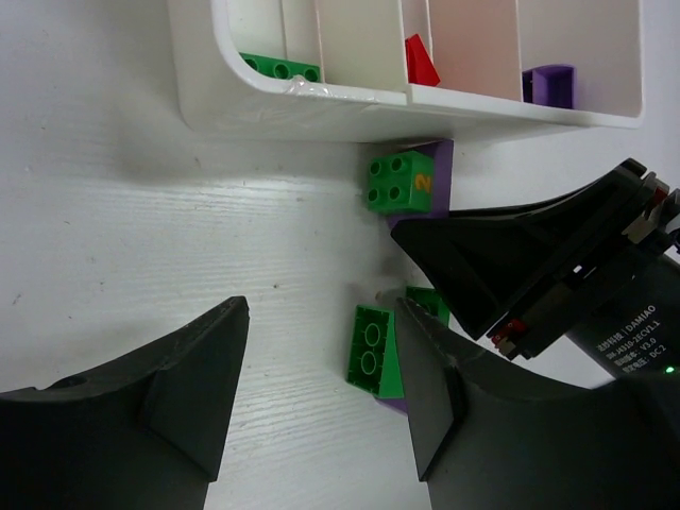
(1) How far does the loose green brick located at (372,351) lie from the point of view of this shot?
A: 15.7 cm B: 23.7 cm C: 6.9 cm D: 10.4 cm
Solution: B
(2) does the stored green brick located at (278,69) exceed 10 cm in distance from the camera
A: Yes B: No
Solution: A
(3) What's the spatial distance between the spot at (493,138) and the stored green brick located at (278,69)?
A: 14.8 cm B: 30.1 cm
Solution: A
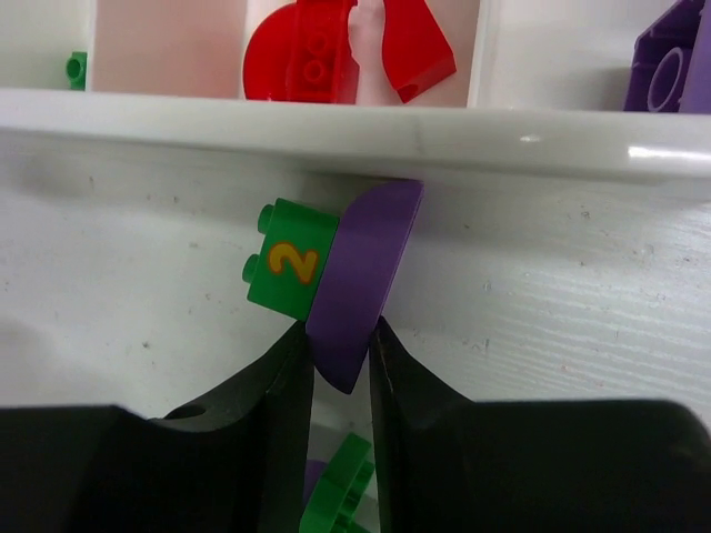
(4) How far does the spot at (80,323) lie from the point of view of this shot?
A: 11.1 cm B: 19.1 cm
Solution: B
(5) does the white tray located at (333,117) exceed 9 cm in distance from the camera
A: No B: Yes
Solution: A
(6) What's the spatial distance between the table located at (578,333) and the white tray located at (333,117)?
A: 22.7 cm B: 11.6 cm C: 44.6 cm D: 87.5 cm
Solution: B
